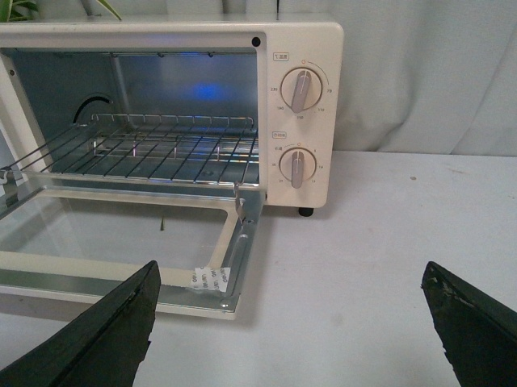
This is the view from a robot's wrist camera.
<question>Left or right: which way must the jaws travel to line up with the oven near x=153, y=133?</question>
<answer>Hmm, left.</answer>
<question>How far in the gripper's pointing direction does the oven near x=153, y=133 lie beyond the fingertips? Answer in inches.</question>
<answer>Something like 15.8 inches.</answer>
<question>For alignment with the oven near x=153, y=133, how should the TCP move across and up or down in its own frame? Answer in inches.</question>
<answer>It's 6.7 inches left and 3.6 inches down.</answer>
